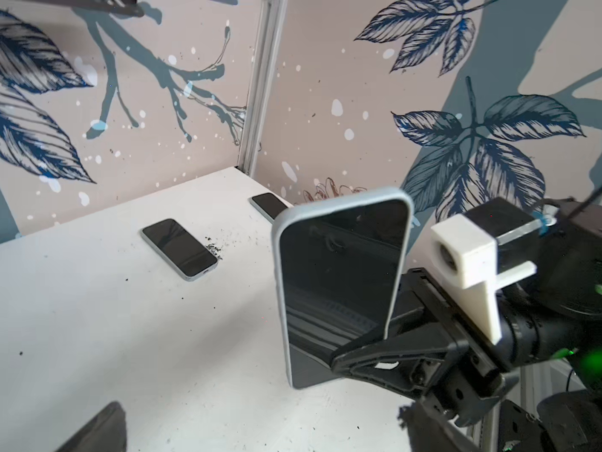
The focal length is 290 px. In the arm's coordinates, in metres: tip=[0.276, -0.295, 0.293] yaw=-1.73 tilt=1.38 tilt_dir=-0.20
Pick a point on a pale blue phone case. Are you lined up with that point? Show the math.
Pale blue phone case: at (345, 200)
Going straight down, the gripper lands: below the picture
Offset right in the picture ≈ 0.034 m
Offset up in the picture ≈ 0.080 m
Picture right, in the arm's axes = (cos(yaw), sin(yaw)) = (cos(-1.73), sin(-1.73)) = (-0.159, -0.987)
Picture up, in the arm's axes = (-sin(yaw), cos(yaw)) = (0.987, -0.159)
Move = offset right * picture right + offset up * picture up = 0.034 * (-0.159, -0.987) + 0.080 * (0.987, -0.159) = (0.074, -0.046) m
New position = tip + move = (0.276, -0.295) + (0.074, -0.046) = (0.350, -0.341) m
Length of the move = sqrt(0.074^2 + (-0.046)^2) = 0.087 m
Lined up (within 0.02 m)? 0.087 >= 0.02, so no
